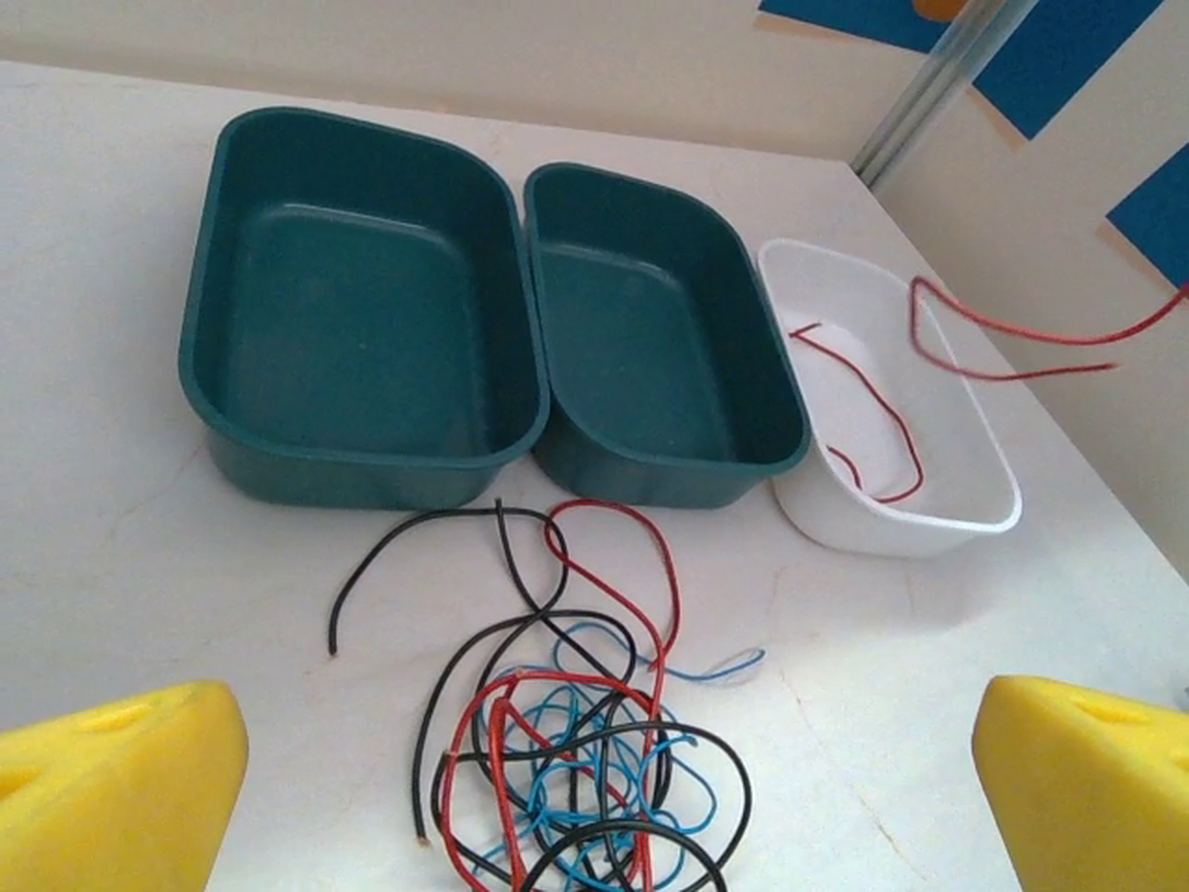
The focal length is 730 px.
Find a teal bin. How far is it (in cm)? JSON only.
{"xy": [361, 363], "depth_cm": 41.0}
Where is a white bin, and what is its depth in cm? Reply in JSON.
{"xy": [968, 500], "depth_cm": 50.0}
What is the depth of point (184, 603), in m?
0.306
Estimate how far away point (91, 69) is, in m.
0.473
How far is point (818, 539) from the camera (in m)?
0.461
